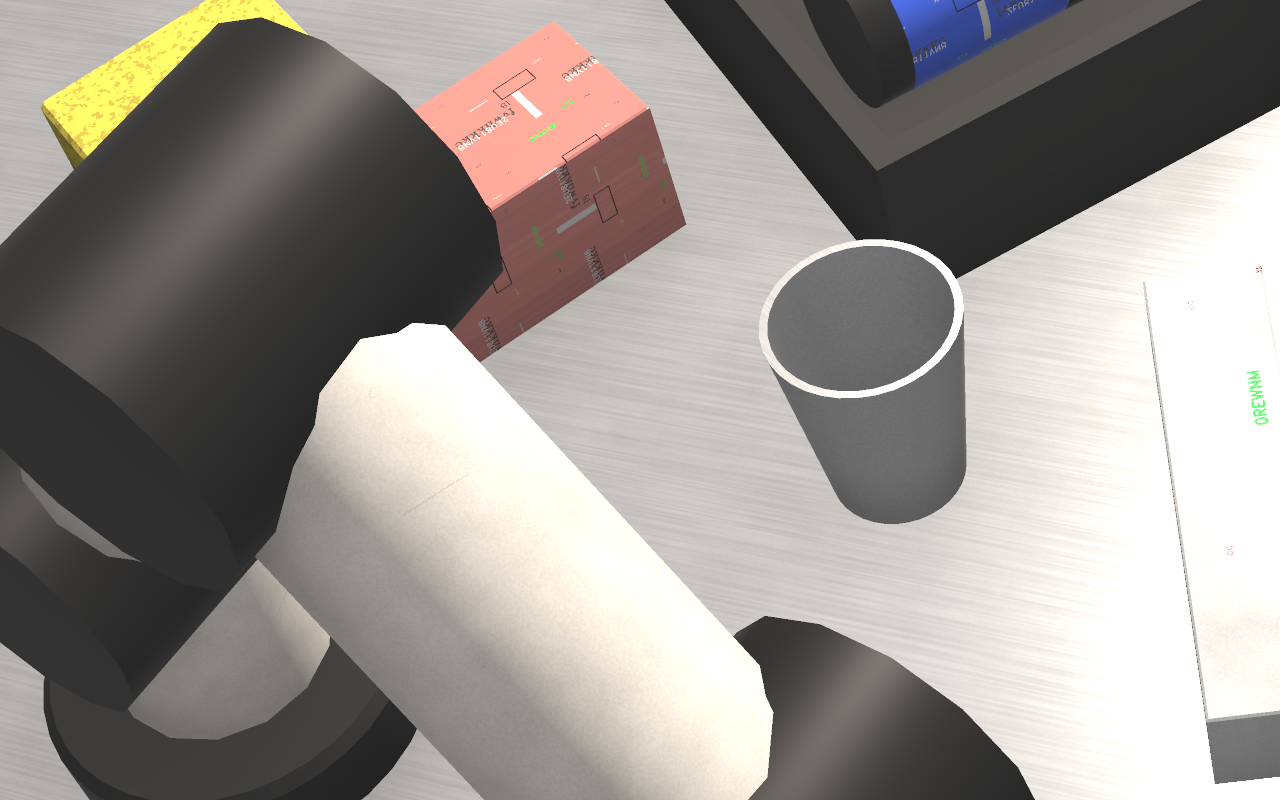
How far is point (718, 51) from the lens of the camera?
1174 millimetres

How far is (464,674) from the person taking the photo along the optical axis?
74.3 cm

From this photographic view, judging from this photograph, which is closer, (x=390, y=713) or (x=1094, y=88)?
(x=390, y=713)

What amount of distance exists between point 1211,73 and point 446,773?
388mm

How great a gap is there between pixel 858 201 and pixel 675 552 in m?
0.153

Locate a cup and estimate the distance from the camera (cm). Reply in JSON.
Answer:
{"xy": [871, 343], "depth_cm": 102.4}

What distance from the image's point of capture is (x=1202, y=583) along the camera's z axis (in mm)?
931

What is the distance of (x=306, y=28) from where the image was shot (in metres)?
1.264

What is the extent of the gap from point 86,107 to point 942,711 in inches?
22.71

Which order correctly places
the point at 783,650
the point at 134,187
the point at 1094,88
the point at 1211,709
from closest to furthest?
the point at 134,187 → the point at 783,650 → the point at 1211,709 → the point at 1094,88

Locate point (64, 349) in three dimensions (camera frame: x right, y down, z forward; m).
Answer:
(-0.141, -0.012, 0.702)

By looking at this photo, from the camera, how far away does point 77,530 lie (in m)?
0.869

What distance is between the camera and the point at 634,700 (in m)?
0.744

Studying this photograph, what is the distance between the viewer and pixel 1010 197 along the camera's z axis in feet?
3.516

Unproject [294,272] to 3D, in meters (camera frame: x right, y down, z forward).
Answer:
(-0.088, -0.032, 0.725)

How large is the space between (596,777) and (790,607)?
0.904 feet

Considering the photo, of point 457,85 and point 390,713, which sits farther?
point 457,85

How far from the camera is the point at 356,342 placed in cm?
73.8
